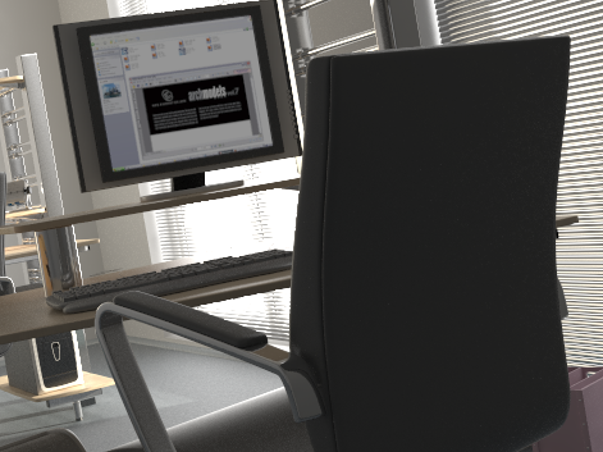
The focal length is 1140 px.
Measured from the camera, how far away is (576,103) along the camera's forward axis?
3.36 meters

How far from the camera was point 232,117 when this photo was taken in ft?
8.52

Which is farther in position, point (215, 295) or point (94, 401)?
point (94, 401)

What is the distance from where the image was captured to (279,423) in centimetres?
175

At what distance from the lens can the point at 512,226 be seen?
159 centimetres

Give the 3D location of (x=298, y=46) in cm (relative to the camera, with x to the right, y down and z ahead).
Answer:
(-1, -47, 293)

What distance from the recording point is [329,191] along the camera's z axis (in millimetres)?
1312

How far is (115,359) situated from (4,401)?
4.12 metres

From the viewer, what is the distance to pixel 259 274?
2073 mm

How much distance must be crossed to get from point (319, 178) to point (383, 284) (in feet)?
0.59

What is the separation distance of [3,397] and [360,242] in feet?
15.1

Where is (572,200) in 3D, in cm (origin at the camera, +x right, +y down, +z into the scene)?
(83, -8, 345)

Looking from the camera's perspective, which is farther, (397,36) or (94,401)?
(94,401)

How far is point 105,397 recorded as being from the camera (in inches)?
203

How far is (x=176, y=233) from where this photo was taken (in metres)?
6.13

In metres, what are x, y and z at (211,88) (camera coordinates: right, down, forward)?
(-0.20, -0.31, 2.58)

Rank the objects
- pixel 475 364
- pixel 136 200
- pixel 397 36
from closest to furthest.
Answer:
pixel 475 364
pixel 397 36
pixel 136 200

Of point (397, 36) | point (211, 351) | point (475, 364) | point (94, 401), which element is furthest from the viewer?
point (211, 351)

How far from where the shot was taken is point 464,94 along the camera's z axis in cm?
145

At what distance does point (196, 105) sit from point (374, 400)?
130 cm

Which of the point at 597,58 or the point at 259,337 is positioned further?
the point at 597,58

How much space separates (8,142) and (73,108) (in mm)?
2998

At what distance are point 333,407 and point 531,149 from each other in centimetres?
48
